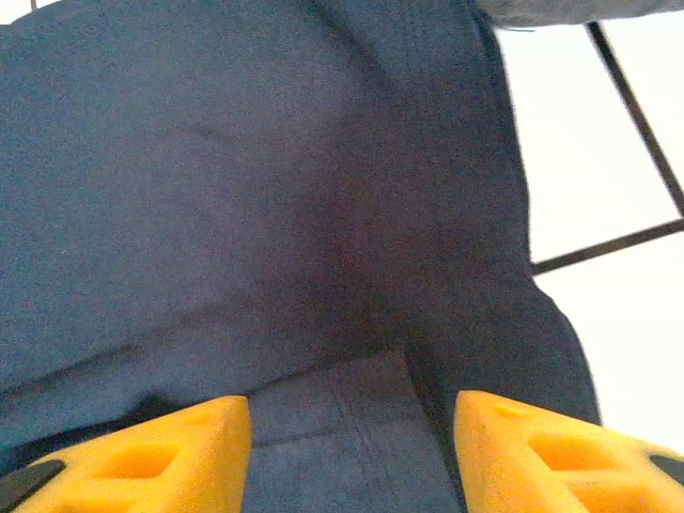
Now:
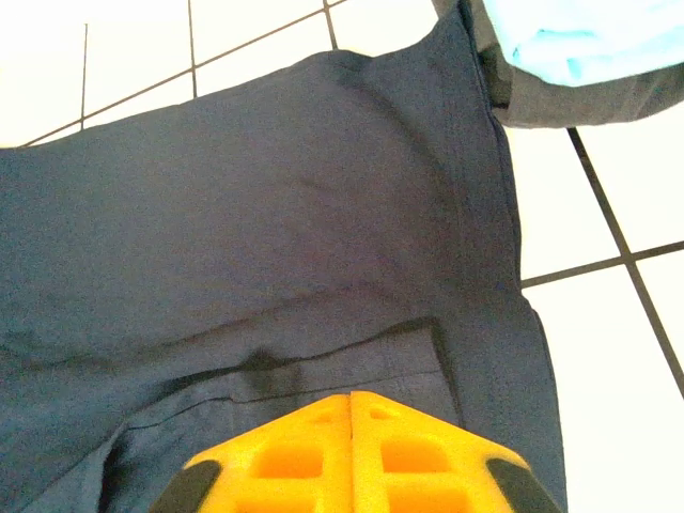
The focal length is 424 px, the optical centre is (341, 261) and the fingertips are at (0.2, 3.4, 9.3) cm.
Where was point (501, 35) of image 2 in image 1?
out of view
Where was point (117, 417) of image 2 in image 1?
out of view
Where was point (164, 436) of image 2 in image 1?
out of view
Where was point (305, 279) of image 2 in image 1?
[213, 281]
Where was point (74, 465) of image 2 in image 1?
out of view
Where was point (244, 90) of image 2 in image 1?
out of view
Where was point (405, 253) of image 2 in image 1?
[360, 234]
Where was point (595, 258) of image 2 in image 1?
[642, 222]
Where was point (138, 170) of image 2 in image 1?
out of view
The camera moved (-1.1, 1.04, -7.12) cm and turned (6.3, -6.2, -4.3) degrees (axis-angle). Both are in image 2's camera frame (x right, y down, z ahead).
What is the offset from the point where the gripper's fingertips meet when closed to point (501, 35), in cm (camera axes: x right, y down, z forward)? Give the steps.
Same point in image 1: out of view, so can't triangulate
Depth ≈ 14.8 cm
Right of the camera ≈ 5.7 cm
Down from the camera ≈ -8.0 cm
Offset = (right, down, depth) - fingertips = (5.7, -8.0, 14.8) - (0.2, 3.4, 9.3) = (5.5, -11.4, 5.5) cm
Between the fingers? no
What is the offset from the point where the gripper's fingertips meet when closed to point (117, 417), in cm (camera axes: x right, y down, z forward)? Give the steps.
Same point in image 1: out of view, so can't triangulate
Depth ≈ 22.4 cm
Right of the camera ≈ -12.0 cm
Down from the camera ≈ 8.4 cm
Offset = (right, down, depth) - fingertips = (-12.0, 8.4, 22.4) - (0.2, 3.4, 9.3) = (-12.2, 5.0, 13.1) cm
Between the fingers? no
